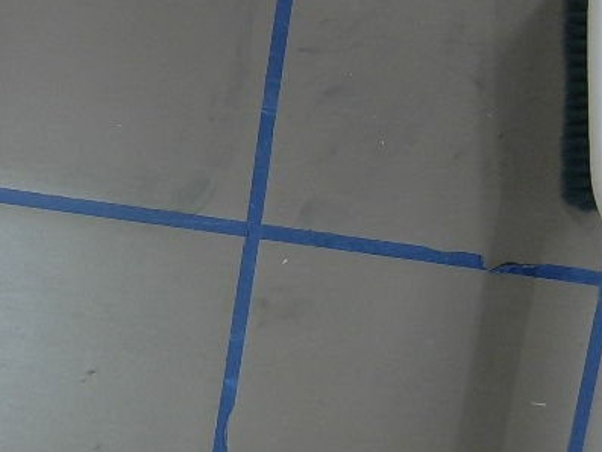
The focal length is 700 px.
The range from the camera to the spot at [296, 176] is 46.0 centimetres.
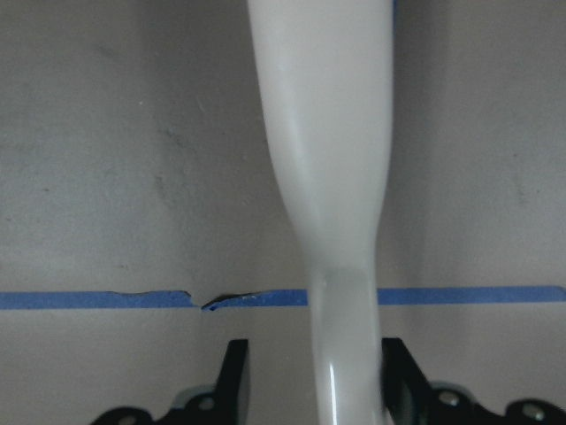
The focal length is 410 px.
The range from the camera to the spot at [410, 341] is 21.9 centimetres.
